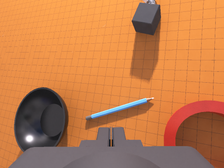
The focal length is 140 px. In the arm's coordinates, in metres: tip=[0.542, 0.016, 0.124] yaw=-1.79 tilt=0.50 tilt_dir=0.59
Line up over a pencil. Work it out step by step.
Pencil: pixel (119, 108)
Spot straight below the gripper: (127, 128)
Error right in the image ≈ -0.011 m
Error up in the image ≈ 0.029 m
Image right, in the arm's axes = (cos(yaw), sin(yaw)) = (cos(-1.79), sin(-1.79)) = (-0.217, -0.976)
Image up, in the arm's axes = (-sin(yaw), cos(yaw)) = (0.976, -0.217)
Move = error right · image right + error up · image up = -0.011 · (-0.217, -0.976) + 0.029 · (0.976, -0.217) = (0.031, 0.004) m
Target = tip + move = (0.542, 0.016) + (0.031, 0.004) = (0.573, 0.020) m
Distance to move = √(0.031² + 0.004²) = 0.031 m
Lined up before moving (within 0.02 m)? 0.031 ≥ 0.02, so no
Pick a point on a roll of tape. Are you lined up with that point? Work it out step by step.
Roll of tape: pixel (186, 113)
Spot straight below the gripper: (127, 128)
Error right in the image ≈ 0.082 m
Error up in the image ≈ 0.020 m
Image right, in the arm's axes = (cos(yaw), sin(yaw)) = (cos(-1.79), sin(-1.79)) = (-0.217, -0.976)
Image up, in the arm's axes = (-sin(yaw), cos(yaw)) = (0.976, -0.217)
Move = error right · image right + error up · image up = 0.082 · (-0.217, -0.976) + 0.020 · (0.976, -0.217) = (0.002, -0.084) m
Target = tip + move = (0.542, 0.016) + (0.002, -0.084) = (0.544, -0.068) m
Distance to move = √(0.002² + (-0.084)²) = 0.084 m
Lined up (within 0.02 m)? 0.084 ≥ 0.02, so no
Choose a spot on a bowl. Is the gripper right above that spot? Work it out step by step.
Bowl: pixel (40, 119)
Spot straight below the gripper: (127, 128)
Error right in the image ≈ -0.175 m
Error up in the image ≈ 0.012 m
Image right, in the arm's axes = (cos(yaw), sin(yaw)) = (cos(-1.79), sin(-1.79)) = (-0.217, -0.976)
Image up, in the arm's axes = (-sin(yaw), cos(yaw)) = (0.976, -0.217)
Move = error right · image right + error up · image up = -0.175 · (-0.217, -0.976) + 0.012 · (0.976, -0.217) = (0.050, 0.168) m
Target = tip + move = (0.542, 0.016) + (0.050, 0.168) = (0.592, 0.184) m
Distance to move = √(0.050² + 0.168²) = 0.175 m
Lined up (within 0.02 m)? 0.175 ≥ 0.02, so no
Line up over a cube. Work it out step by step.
Cube: pixel (146, 18)
Spot straight below the gripper: (127, 128)
Error right in the image ≈ 0.044 m
Error up in the image ≈ 0.158 m
Image right, in the arm's axes = (cos(yaw), sin(yaw)) = (cos(-1.79), sin(-1.79)) = (-0.217, -0.976)
Image up, in the arm's axes = (-sin(yaw), cos(yaw)) = (0.976, -0.217)
Move = error right · image right + error up · image up = 0.044 · (-0.217, -0.976) + 0.158 · (0.976, -0.217) = (0.145, -0.077) m
Target = tip + move = (0.542, 0.016) + (0.145, -0.077) = (0.687, -0.061) m
Distance to move = √(0.145² + (-0.077)²) = 0.164 m
Lined up before moving (within 0.02 m)? 0.164 ≥ 0.02, so no
